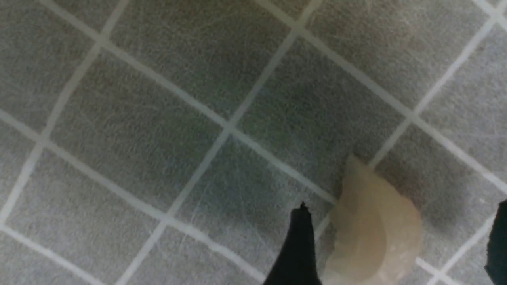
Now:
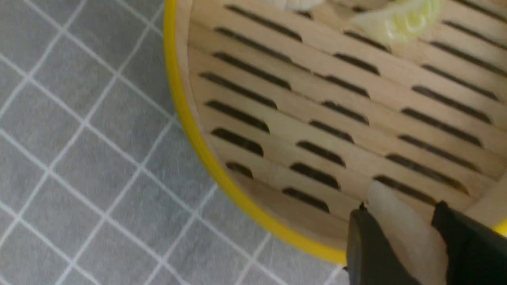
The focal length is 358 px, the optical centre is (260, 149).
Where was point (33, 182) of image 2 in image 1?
out of view
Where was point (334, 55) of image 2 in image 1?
out of view
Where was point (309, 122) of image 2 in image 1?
out of view
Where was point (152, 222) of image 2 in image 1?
out of view
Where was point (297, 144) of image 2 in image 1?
out of view
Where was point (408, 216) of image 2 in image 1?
moved
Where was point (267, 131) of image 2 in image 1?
out of view
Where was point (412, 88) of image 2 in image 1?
out of view
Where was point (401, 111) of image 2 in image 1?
out of view
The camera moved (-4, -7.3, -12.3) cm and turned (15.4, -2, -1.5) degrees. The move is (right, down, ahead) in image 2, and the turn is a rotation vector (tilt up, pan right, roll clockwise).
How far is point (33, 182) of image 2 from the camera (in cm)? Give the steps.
Same point in image 1: out of view, so can't triangulate
Depth by eye: about 24.9 cm
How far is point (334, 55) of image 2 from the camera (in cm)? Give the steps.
Same point in image 1: out of view, so can't triangulate
Depth by eye: about 21.6 cm
